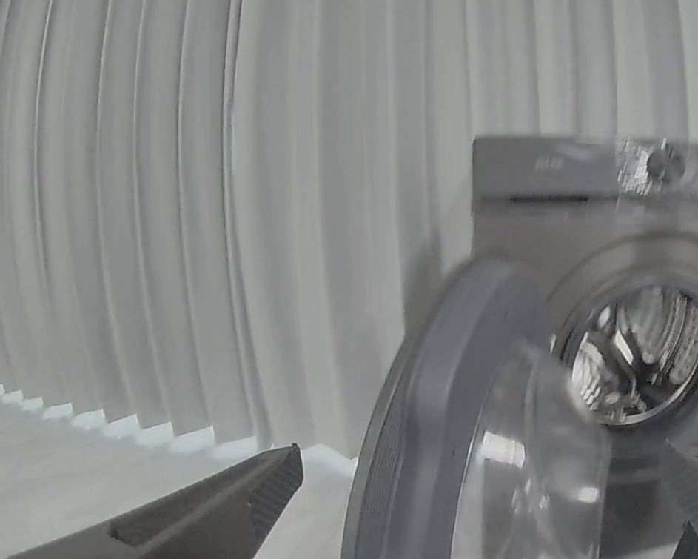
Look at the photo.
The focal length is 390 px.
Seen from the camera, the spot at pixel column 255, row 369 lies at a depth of 46.4in.
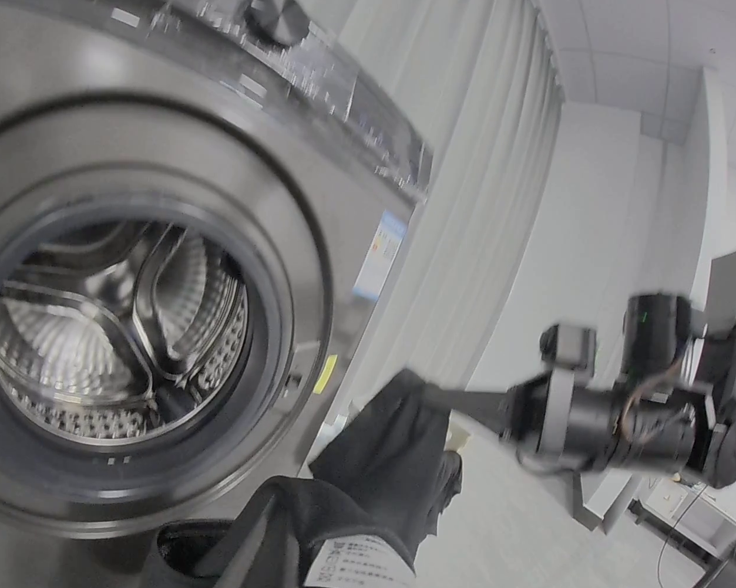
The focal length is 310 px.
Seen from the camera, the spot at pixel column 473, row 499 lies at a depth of 45.9in.
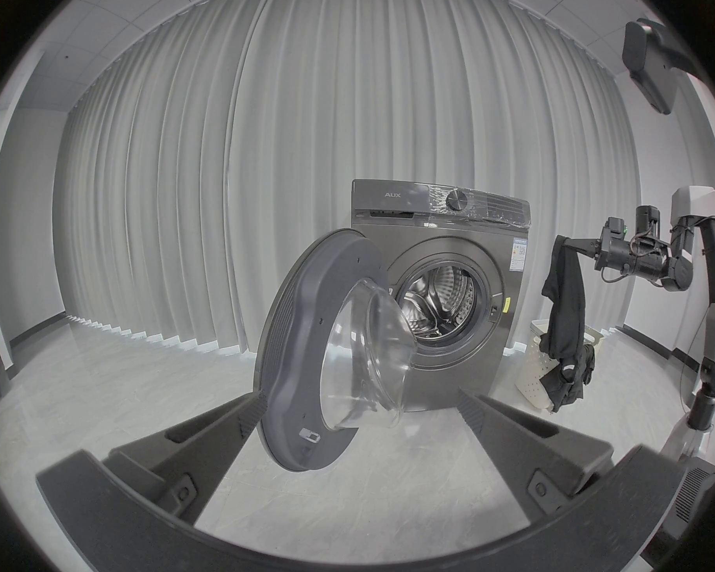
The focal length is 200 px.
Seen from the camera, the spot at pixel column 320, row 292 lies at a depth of 9.2in.
